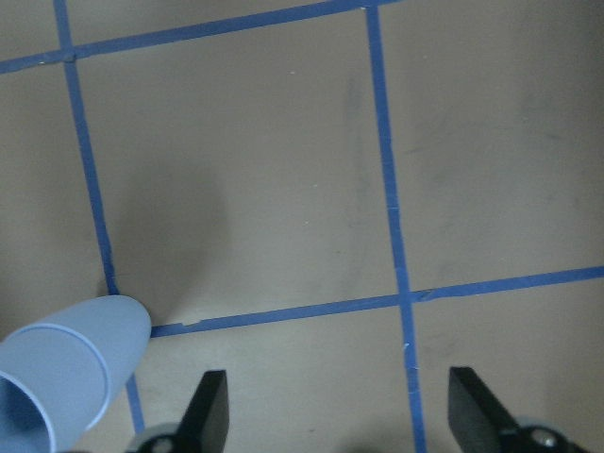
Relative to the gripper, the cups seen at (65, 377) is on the left.
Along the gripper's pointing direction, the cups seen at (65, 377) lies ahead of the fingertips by 0.087 m.
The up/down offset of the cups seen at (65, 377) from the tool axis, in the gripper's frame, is 0.039 m down.
